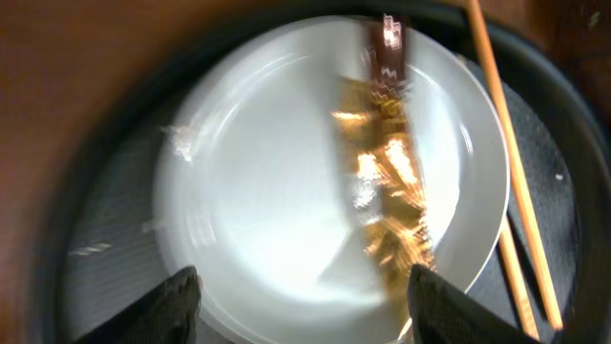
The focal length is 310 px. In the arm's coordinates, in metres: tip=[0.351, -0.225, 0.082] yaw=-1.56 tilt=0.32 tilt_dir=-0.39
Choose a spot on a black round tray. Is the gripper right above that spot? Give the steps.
Black round tray: pixel (529, 72)
Where the gripper would land: (285, 204)
Error right in the picture ≈ 0.145 m
Error up in the picture ≈ 0.079 m
Picture right, in the arm's axes = (cos(yaw), sin(yaw)) = (cos(-1.56), sin(-1.56)) = (0.011, -1.000)
Picture up, in the arm's axes = (-sin(yaw), cos(yaw)) = (1.000, 0.011)
Move = error right · picture right + error up · picture up = 0.145 · (0.011, -1.000) + 0.079 · (1.000, 0.011) = (0.081, -0.144) m
New position = tip + move = (0.351, -0.225) + (0.081, -0.144) = (0.432, -0.369) m
Distance to move = √(0.081² + (-0.144)²) = 0.165 m
Lined up (within 0.02 m)? 0.165 ≥ 0.02, so no
